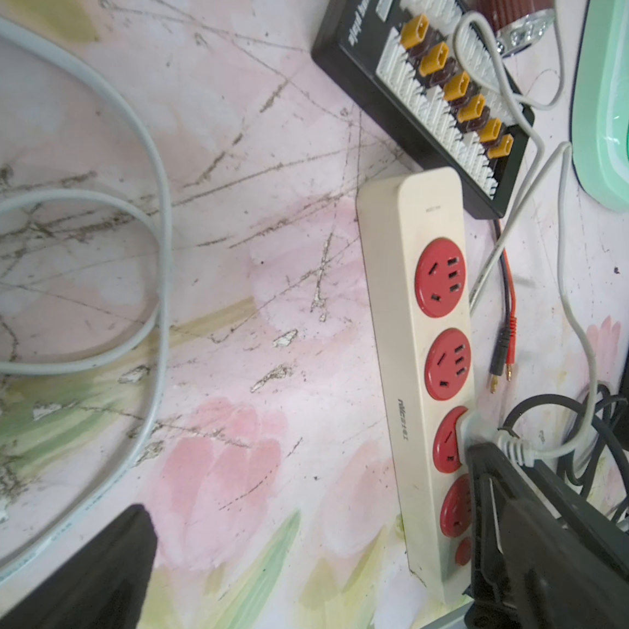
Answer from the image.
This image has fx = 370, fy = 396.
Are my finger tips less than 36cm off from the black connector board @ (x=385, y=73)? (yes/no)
yes
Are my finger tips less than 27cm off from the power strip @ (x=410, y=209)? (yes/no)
yes
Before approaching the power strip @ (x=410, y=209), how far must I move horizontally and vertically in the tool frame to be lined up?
right 3.7cm, up 5.3cm
